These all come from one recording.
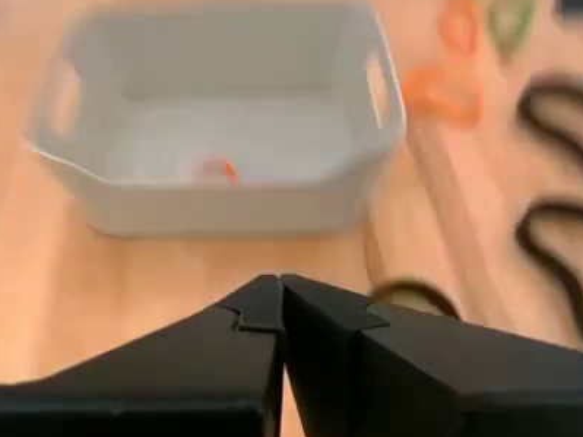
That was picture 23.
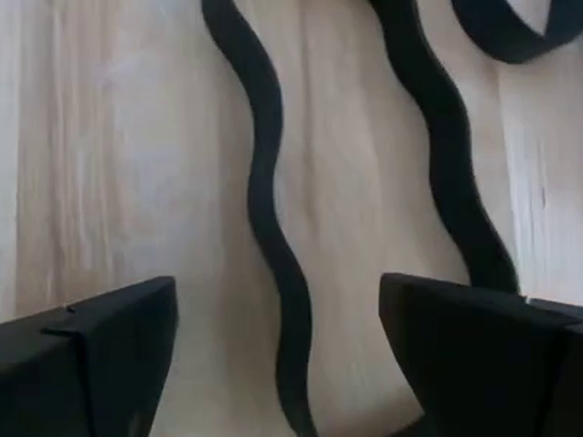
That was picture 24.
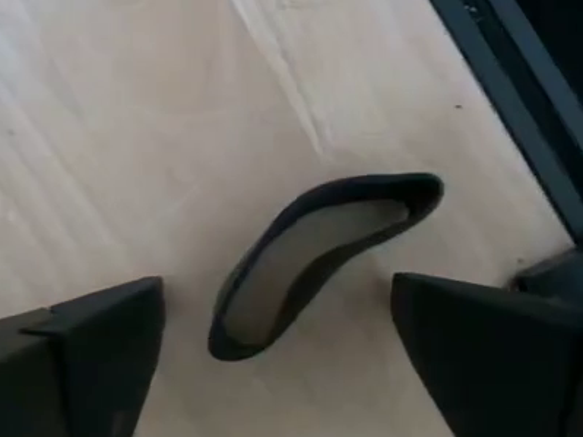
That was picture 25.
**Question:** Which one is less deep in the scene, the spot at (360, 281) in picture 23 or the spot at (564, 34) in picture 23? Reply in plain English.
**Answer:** Depth-wise, of the spot at (360, 281) in picture 23 and the spot at (564, 34) in picture 23, the nearer is the spot at (360, 281) in picture 23.

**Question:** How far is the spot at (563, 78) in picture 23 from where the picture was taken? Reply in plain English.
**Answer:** The camera depth at the spot at (563, 78) in picture 23 is 39.0 cm.

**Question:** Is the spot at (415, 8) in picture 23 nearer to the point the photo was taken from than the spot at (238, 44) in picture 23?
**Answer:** no

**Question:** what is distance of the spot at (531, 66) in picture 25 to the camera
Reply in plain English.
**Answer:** The photo places the spot at (531, 66) in picture 25 at a depth of 12.6 cm.

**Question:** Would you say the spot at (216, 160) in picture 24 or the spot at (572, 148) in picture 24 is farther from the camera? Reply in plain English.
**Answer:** Between the spot at (216, 160) in picture 24 and the spot at (572, 148) in picture 24, the more distant from the lens is the spot at (572, 148) in picture 24.

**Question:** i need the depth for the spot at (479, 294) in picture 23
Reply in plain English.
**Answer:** Seen from the camera, the spot at (479, 294) in picture 23 lies at a depth of 27.9 cm.

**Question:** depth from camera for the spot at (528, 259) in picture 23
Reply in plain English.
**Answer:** Seen from the camera, the spot at (528, 259) in picture 23 lies at a depth of 29.4 cm.

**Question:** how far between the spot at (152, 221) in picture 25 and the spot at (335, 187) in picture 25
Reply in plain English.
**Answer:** The Euclidean distance from the spot at (152, 221) in picture 25 to the spot at (335, 187) in picture 25 measures 4.3 cm.

